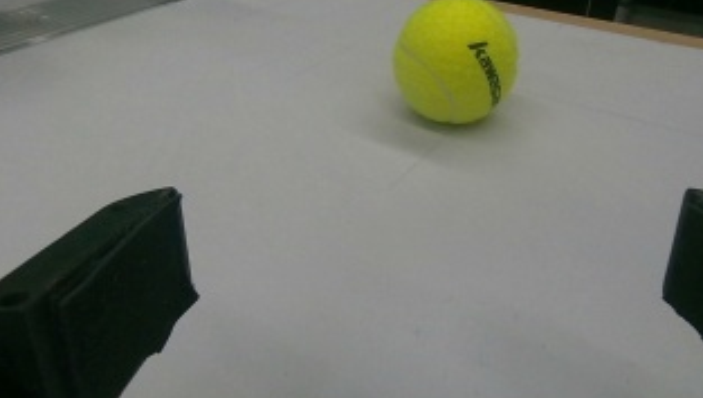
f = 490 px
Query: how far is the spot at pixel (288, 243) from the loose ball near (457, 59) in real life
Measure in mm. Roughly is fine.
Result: about 117 mm
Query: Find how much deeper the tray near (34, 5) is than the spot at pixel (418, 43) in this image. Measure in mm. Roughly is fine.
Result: about 134 mm
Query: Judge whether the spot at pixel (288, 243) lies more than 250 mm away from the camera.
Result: no
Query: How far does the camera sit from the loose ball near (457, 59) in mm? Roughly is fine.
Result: about 228 mm
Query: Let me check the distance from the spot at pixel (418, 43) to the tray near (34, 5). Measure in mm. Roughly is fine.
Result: about 303 mm
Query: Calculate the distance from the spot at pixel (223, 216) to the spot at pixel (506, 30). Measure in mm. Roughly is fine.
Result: about 162 mm
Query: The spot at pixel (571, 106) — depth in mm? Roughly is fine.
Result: about 287 mm
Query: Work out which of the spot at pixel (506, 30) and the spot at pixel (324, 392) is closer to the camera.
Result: the spot at pixel (324, 392)
